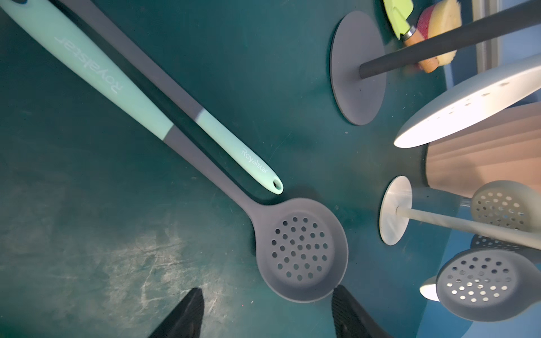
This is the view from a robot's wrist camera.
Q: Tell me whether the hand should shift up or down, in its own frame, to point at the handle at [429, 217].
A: down
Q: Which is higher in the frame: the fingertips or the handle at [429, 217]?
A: the handle at [429, 217]
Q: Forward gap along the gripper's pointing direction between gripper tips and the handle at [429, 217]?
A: approximately 22.3 centimeters
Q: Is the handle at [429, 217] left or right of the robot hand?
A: right
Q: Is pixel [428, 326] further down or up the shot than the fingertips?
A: down
